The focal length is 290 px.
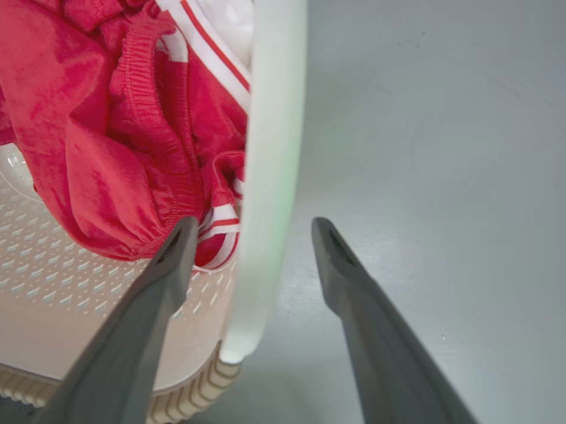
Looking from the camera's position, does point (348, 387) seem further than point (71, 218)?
Yes

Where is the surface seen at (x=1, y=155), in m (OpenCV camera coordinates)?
(-0.242, -0.049, 0.219)

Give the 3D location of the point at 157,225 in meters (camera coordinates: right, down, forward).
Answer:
(-0.072, 0.008, 0.159)

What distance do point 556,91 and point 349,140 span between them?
0.149 metres

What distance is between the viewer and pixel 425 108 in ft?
0.760

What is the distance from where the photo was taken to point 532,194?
0.246 meters

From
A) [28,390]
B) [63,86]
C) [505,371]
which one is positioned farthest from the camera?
[505,371]

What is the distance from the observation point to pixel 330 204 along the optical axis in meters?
0.255

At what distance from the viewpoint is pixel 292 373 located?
0.323 m

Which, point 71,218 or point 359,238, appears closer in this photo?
point 71,218

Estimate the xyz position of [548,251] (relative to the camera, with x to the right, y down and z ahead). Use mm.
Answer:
(217, 32, 258)

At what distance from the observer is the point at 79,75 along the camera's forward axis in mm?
160

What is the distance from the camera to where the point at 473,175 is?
9.65 inches

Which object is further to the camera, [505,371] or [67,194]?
[505,371]

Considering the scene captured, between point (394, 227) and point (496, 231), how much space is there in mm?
80

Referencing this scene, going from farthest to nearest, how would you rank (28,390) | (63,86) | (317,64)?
(317,64) > (63,86) > (28,390)

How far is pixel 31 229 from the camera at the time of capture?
212 mm

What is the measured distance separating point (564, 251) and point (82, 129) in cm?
36.5

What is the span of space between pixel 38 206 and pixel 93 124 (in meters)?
0.133

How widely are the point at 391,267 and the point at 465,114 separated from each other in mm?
135

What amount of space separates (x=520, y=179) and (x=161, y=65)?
0.908 ft

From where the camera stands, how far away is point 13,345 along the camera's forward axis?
135mm

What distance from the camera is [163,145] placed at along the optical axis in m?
0.170
